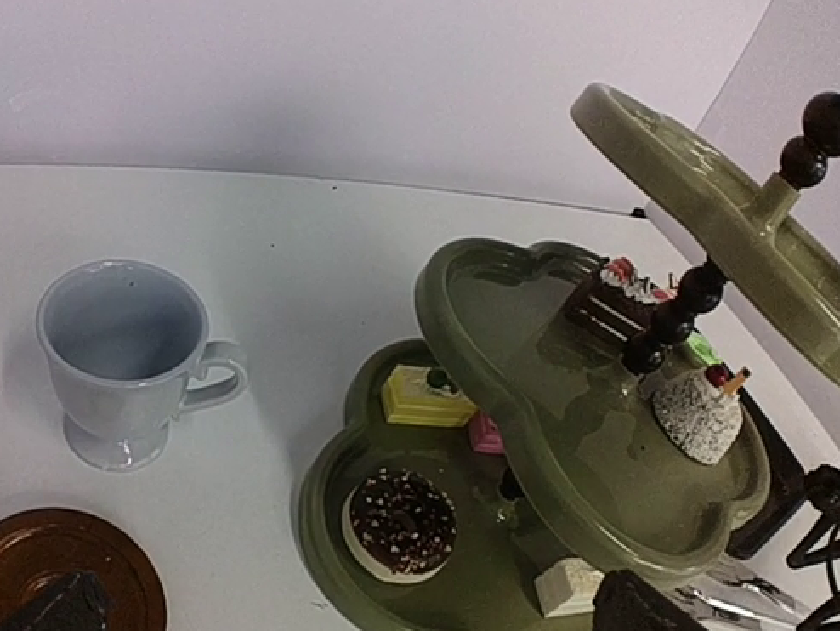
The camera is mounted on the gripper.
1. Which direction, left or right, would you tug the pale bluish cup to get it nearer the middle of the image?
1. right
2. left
1
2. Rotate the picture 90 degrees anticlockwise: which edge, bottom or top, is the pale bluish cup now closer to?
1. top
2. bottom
2
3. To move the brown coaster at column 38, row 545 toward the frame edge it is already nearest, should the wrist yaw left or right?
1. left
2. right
2
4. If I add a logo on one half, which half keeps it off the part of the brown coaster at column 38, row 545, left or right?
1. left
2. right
2
